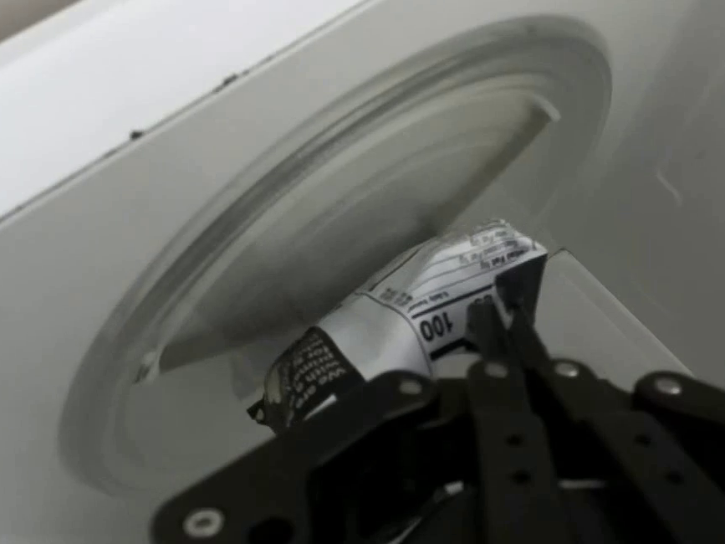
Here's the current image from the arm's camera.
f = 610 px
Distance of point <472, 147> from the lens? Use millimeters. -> Around 229 millimeters
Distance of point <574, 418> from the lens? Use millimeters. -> Around 106 millimeters
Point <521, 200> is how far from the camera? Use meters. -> Around 0.314 meters
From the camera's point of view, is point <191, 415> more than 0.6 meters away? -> No
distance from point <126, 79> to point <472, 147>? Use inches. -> Around 5.4 inches
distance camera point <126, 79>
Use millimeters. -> Around 123 millimeters
